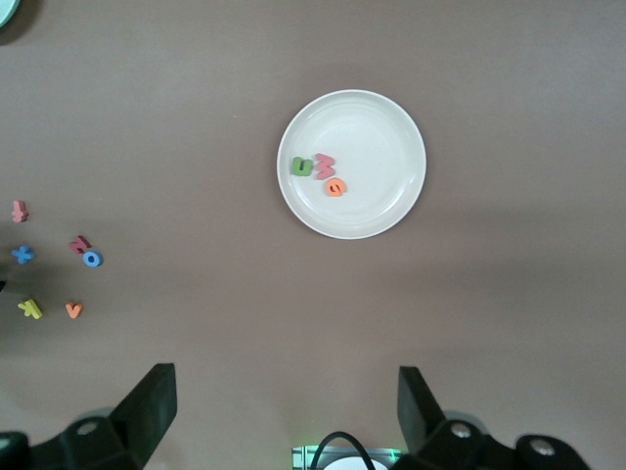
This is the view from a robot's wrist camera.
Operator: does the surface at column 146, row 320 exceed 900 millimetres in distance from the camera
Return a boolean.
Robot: False
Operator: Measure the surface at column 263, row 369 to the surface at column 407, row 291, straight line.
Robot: 271 millimetres.
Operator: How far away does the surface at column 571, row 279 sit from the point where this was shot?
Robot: 553 millimetres.
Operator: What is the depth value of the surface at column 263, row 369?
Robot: 630 millimetres.
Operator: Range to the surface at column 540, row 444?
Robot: 96 millimetres.
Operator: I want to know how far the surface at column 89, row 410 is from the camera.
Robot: 675 millimetres.
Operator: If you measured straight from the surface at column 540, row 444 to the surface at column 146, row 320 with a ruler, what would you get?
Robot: 626 millimetres.
